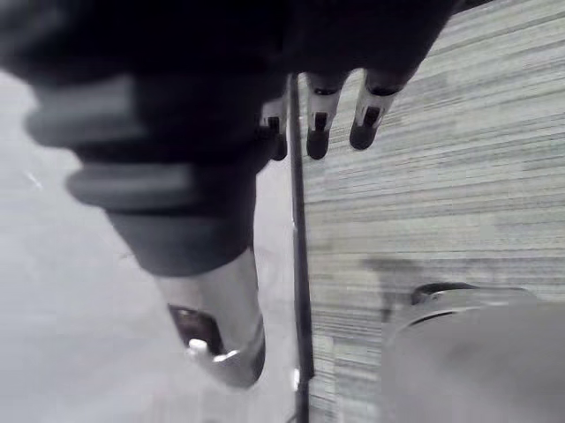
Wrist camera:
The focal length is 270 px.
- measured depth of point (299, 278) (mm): 717
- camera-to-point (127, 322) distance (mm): 309
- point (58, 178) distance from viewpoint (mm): 270
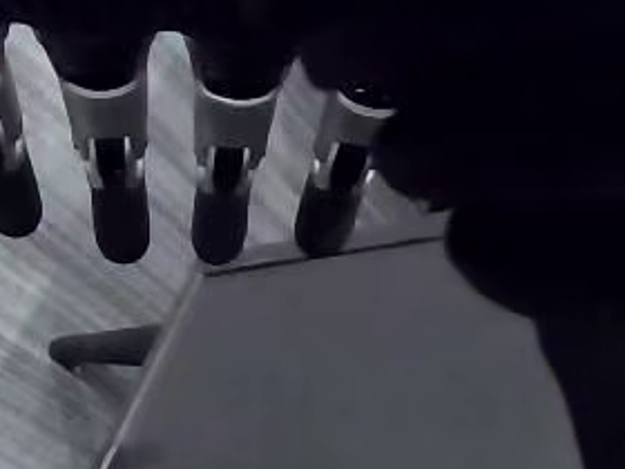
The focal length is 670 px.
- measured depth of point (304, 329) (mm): 360
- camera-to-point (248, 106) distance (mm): 130
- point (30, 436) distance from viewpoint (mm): 585
